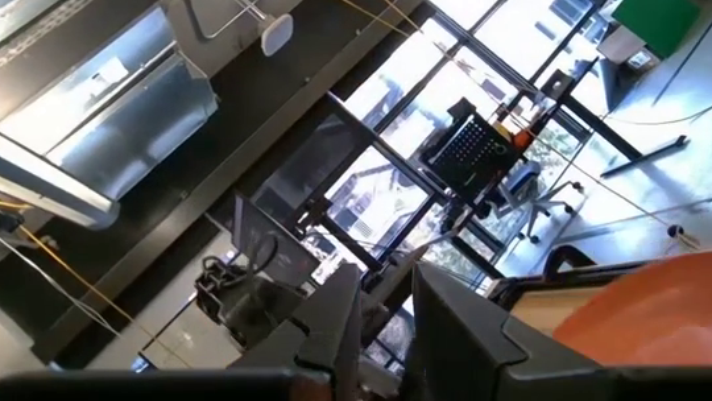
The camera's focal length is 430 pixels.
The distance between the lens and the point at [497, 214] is 365 cm.
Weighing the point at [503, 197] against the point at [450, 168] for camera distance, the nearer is the point at [450, 168].
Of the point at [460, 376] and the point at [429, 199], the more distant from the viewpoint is the point at [429, 199].
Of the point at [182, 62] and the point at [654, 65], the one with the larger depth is the point at [654, 65].
